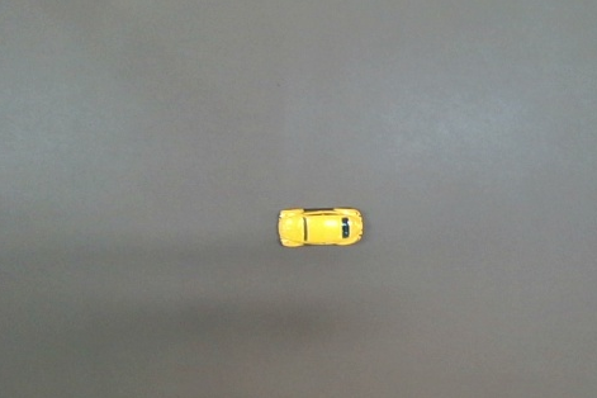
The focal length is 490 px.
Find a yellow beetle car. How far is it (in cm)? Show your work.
Location: (336, 224)
Edges: (278, 227), (361, 227)
Apparent size = 361 - 278 = 83 px
Actual size: about 10.3 cm
Distance from the camera = focal length * actual size / apparent size = 490 * 10.3 / 83 = 60.8 cm
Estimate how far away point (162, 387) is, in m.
0.664
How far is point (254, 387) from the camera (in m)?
0.662
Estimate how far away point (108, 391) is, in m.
0.666
